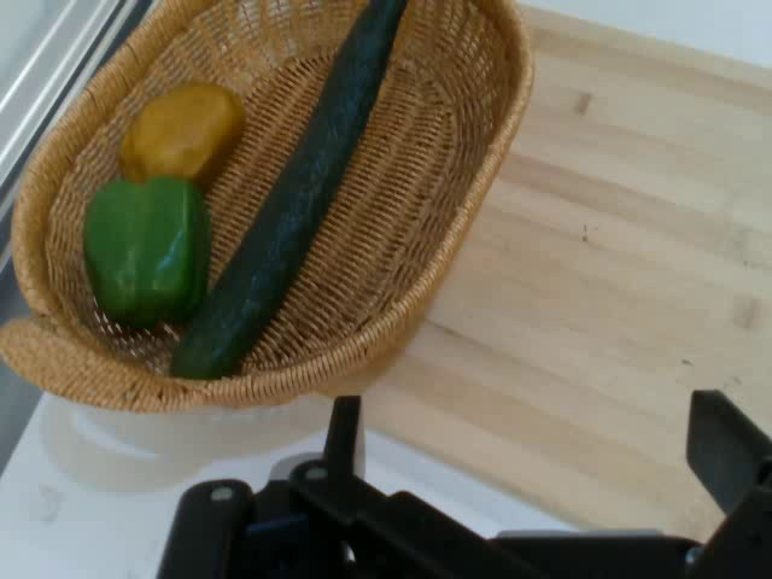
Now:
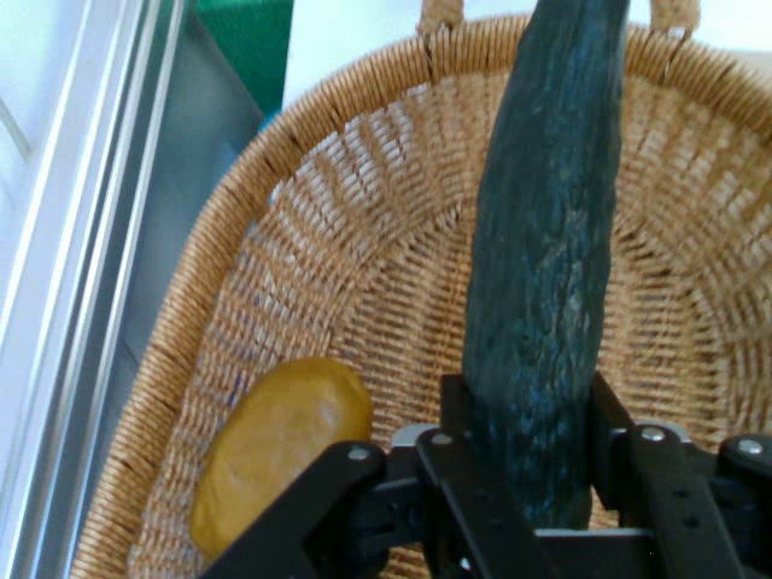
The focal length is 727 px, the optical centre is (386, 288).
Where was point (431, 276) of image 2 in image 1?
[307, 80]
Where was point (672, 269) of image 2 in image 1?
[444, 102]
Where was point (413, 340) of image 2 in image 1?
[285, 111]
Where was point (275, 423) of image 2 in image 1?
[184, 102]
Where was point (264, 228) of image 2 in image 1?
[212, 15]
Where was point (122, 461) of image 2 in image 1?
[90, 93]
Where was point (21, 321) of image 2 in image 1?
[33, 71]
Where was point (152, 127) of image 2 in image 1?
out of view
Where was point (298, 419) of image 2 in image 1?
[198, 104]
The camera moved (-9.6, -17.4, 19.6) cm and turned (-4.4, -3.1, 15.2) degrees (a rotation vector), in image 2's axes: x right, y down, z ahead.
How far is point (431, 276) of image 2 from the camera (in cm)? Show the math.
Match in image 1: (307, 80)
Lens distortion: small
Without the rotation = (307, 80) rotated by (4.4, 3.1, -15.2) degrees = (285, 44)
Parallax in y = 44 − 276 = -232 px
Pixels from centre = 44 − 288 = -244 px
Depth = (focal length × move down − pixels from centre × move ahead) ÷ parallax = (727 × (-17.4) − (-244) × 19.6) ÷ (-232) = (-12649.8 − (-4782.4)) ÷ (-232) = -7867.4 ÷ (-232) = 33.9 cm
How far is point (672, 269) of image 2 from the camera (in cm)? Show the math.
Match in image 1: (444, 102)
Lens distortion: small
Without the rotation = (444, 102) rotated by (4.4, 3.1, -15.2) degrees = (425, 27)
Parallax in x = 425 − 672 = -247 px
Pixels from centre = 425 − 386 = 39 px
Depth = (focal length × move right − pixels from centre × move ahead) ÷ parallax = (727 × (-9.6) − 39 × 19.6) ÷ (-247) = (-6979.2 − 764.4) ÷ (-247) = -7743.6 ÷ (-247) = 31.4 cm
